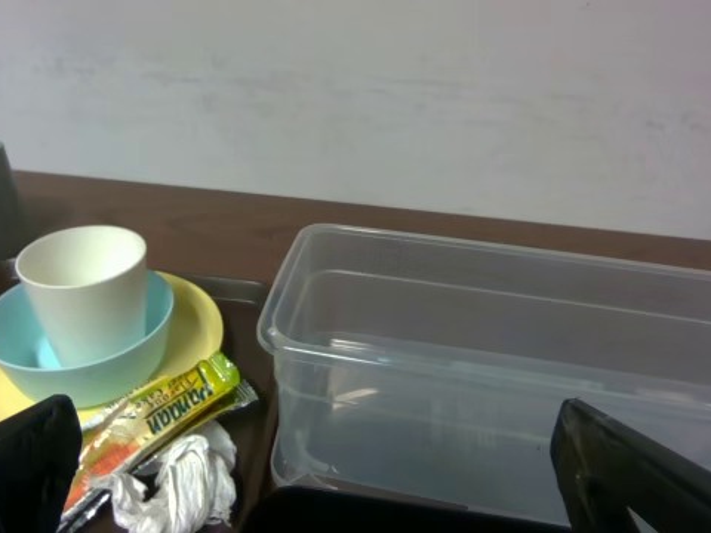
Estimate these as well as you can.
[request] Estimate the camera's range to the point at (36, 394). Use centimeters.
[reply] About 27.1 centimeters.
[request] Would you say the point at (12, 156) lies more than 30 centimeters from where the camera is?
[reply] Yes.
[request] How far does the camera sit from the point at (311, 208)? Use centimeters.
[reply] About 59.5 centimeters.
